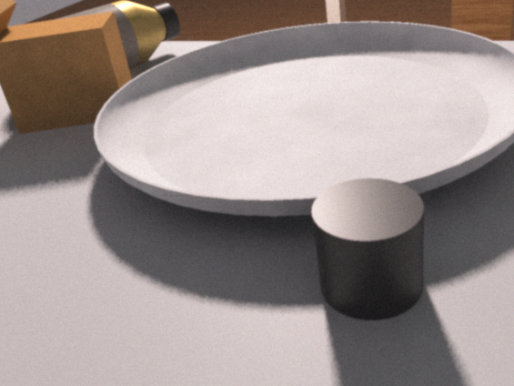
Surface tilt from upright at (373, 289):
0 deg
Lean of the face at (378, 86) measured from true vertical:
90 deg
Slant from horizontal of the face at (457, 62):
24 deg
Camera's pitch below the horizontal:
31 deg
